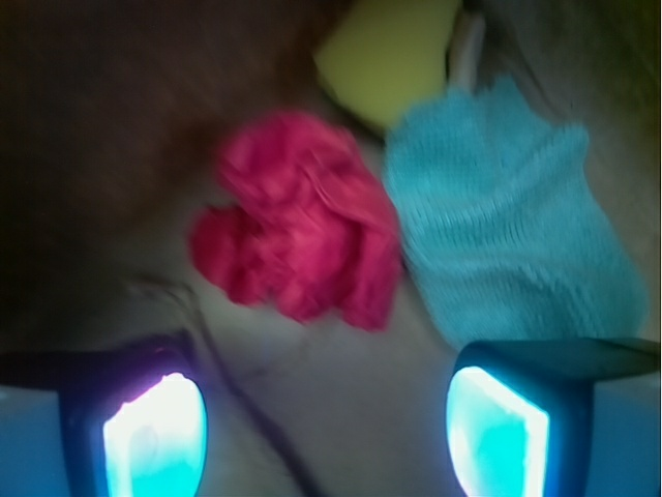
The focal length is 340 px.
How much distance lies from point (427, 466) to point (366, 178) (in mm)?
102

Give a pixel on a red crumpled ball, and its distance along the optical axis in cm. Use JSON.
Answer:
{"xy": [301, 233], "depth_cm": 9.0}

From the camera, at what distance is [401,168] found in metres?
0.118

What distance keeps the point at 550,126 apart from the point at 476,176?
0.136 feet

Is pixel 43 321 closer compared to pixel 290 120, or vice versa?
pixel 290 120

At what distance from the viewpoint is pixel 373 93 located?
0.112m

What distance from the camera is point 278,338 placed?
5.03 inches

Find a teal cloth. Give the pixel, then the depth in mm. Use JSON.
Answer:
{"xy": [506, 229], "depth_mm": 109}

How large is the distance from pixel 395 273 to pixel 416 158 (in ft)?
0.159

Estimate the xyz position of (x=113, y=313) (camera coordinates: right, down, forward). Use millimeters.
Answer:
(-80, 24, 131)

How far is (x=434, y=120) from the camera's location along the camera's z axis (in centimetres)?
10.7

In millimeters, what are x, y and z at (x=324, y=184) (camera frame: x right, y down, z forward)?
(2, -17, 87)

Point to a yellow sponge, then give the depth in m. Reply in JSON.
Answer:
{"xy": [388, 57], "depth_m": 0.108}

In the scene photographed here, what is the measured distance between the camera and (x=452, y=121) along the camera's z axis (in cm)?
10.7

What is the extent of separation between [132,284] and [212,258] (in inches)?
1.76

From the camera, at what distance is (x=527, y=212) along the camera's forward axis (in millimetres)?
110

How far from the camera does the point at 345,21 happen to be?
0.111 meters

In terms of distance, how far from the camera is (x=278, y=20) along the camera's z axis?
4.45 inches
